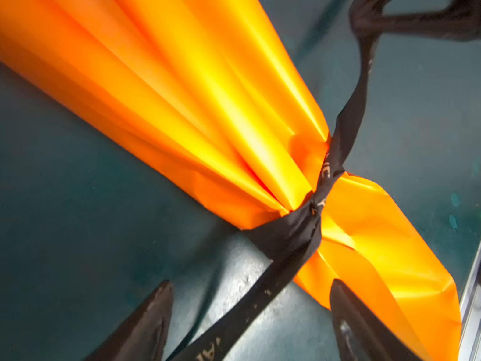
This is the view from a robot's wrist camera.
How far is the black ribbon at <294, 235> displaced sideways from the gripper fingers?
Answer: right 0.025 m
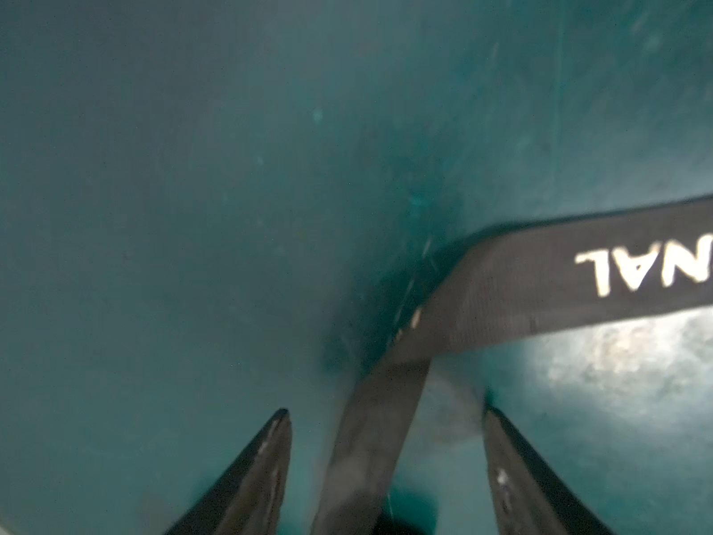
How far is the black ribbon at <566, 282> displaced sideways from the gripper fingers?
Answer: right 0.049 m
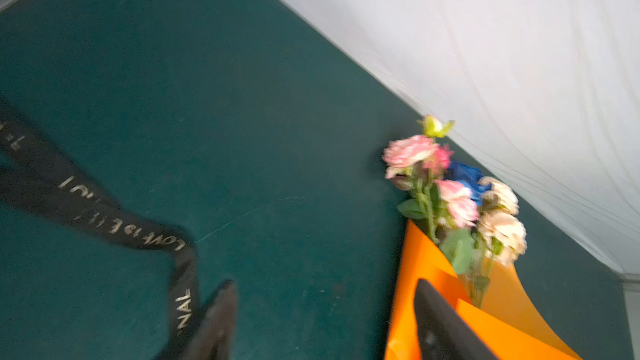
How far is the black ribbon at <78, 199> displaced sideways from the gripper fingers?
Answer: left 0.208 m
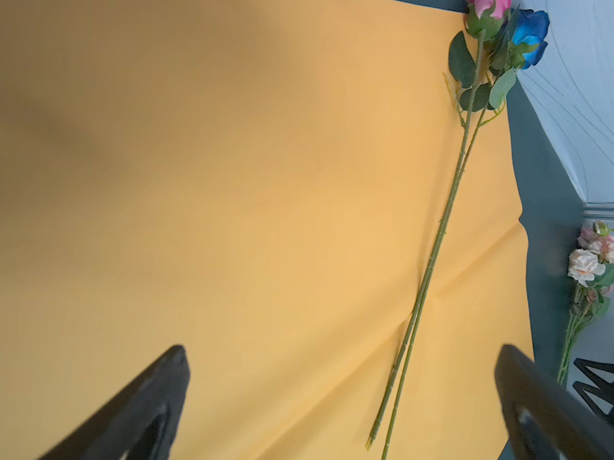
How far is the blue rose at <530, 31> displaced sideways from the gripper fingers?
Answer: right 0.227 m
